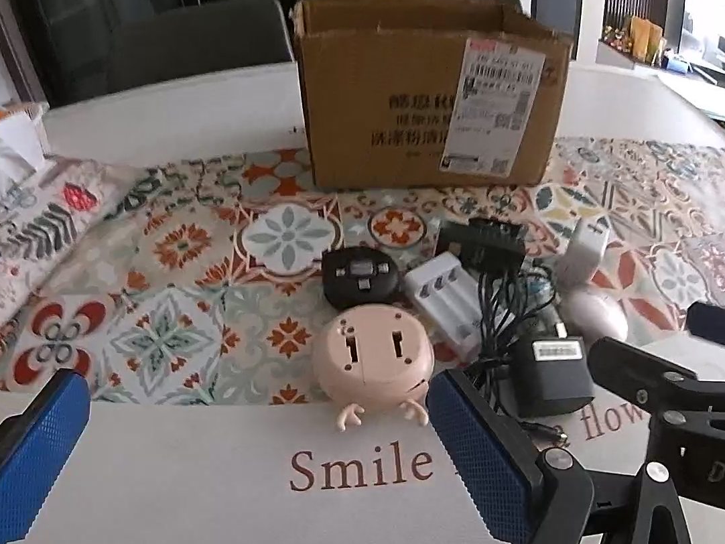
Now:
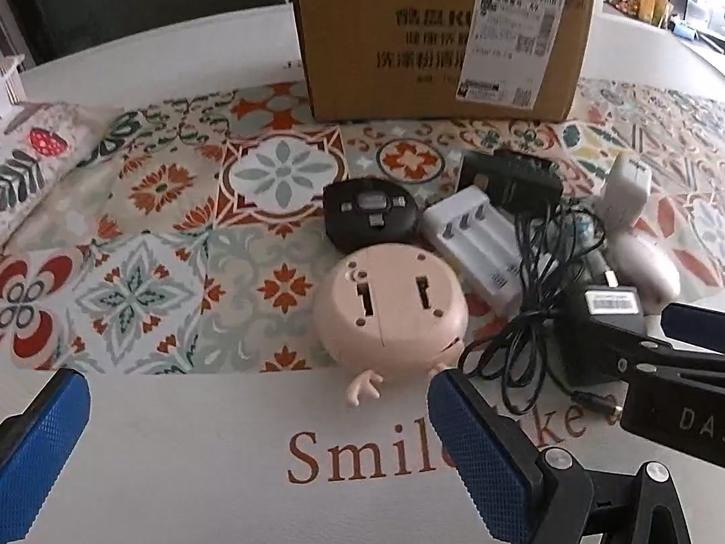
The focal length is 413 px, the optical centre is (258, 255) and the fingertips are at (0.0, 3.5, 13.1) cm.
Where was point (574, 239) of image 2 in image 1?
[531, 297]
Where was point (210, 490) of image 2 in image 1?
[226, 496]
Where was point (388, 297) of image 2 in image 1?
[369, 347]
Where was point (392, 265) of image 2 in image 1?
[374, 322]
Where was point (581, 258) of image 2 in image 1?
[536, 312]
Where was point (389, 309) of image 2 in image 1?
[370, 357]
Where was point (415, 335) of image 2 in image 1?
[390, 378]
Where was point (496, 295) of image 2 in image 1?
[460, 345]
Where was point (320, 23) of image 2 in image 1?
[323, 107]
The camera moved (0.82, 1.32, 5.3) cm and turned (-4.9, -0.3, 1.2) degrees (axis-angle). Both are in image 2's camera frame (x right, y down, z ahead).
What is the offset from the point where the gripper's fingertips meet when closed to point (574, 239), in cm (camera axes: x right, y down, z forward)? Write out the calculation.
Same point in image 1: (531, 297)
Lens distortion: too large to triangulate
Depth by eye ≈ 18.5 cm
Right of the camera ≈ 18.1 cm
Down from the camera ≈ -0.9 cm
Offset = (right, down, depth) − fingertips = (18.1, -0.9, 18.5) − (0.0, 3.5, 13.1) = (18.1, -4.4, 5.4) cm
Between the fingers? no
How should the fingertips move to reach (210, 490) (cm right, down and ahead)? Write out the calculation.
Same point in image 1: (226, 496)
Lens distortion: too large to triangulate
Depth by eye ≈ 16.4 cm
Right of the camera ≈ -2.2 cm
Down from the camera ≈ 10.6 cm
Offset = (right, down, depth) − fingertips = (-2.2, 10.6, 16.4) − (0.0, 3.5, 13.1) = (-2.2, 7.1, 3.3) cm
Between the fingers? no
